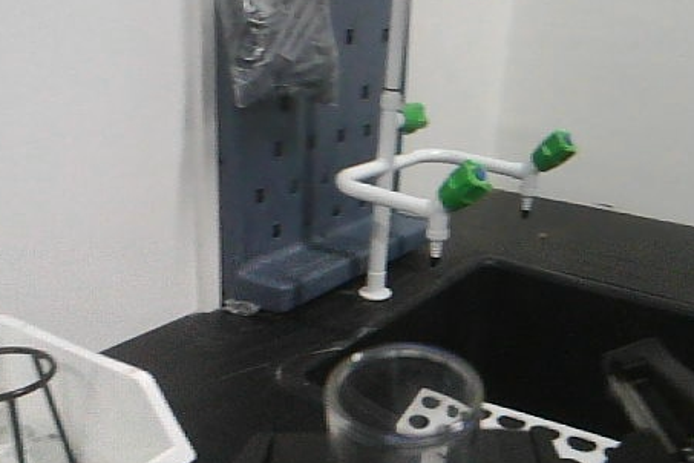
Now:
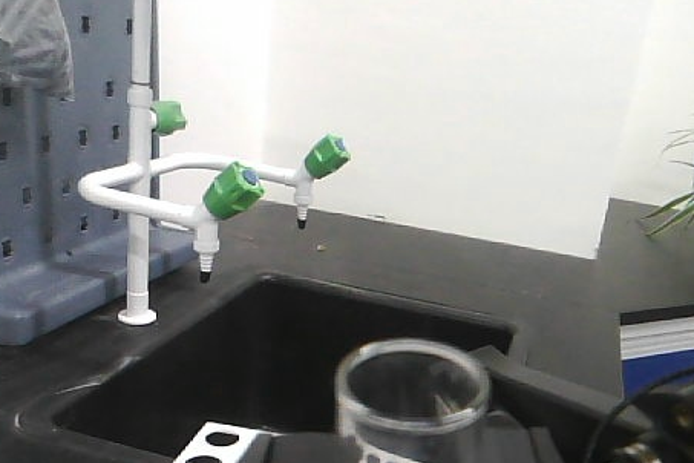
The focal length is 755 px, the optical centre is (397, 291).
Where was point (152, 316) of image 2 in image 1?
[387, 293]
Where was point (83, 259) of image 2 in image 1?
[334, 241]
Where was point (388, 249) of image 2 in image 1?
[611, 239]
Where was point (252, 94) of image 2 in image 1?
[487, 87]
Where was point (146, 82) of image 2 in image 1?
[396, 87]
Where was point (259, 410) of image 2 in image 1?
hidden
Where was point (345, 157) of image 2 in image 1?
[571, 151]
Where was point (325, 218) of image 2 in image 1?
[551, 207]
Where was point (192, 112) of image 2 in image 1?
[433, 112]
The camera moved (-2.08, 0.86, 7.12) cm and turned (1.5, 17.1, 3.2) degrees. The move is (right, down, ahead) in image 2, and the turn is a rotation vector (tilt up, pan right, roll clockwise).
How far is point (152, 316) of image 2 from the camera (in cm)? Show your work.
Match in image 1: (387, 293)
Lens distortion: small
Without the rotation = (387, 293) rotated by (-1.5, -17.1, -3.2) degrees = (155, 321)
Shift in y = 321 − 316 = 5 px, too small to triangulate
Depth by eye ≈ 92.6 cm
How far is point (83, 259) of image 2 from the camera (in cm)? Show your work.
Match in image 1: (334, 241)
Lens distortion: small
Without the rotation = (334, 241) rotated by (-1.5, -17.1, -3.2) degrees = (92, 268)
Shift in x = 92 − 83 = 9 px, too small to triangulate
Depth by eye ≈ 95.9 cm
